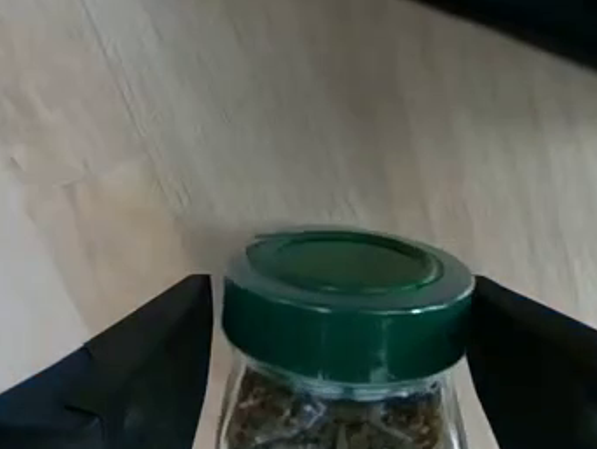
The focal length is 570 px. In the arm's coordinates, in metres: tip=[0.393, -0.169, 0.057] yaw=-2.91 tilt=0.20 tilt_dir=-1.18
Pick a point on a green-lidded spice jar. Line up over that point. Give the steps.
Green-lidded spice jar: pixel (346, 306)
Spot straight below the gripper: (337, 295)
Gap right in the image ≈ 0.000 m
Gap up in the image ≈ 0.005 m
Image right, in the arm's axes = (cos(yaw), sin(yaw)) = (cos(-2.91), sin(-2.91)) = (-0.973, -0.230)
Image up, in the arm's axes = (-sin(yaw), cos(yaw)) = (0.230, -0.973)
Move = gap right × image right + gap up × image up = 0.000 × (-0.973, -0.230) + 0.005 × (0.230, -0.973) = (0.001, -0.005) m
New position = tip + move = (0.393, -0.169) + (0.001, -0.005) = (0.394, -0.174) m
Distance to move = √(0.001² + (-0.005)²) = 0.005 m
Already lined up (within 0.02 m)? 0.005 < 0.02, so yes
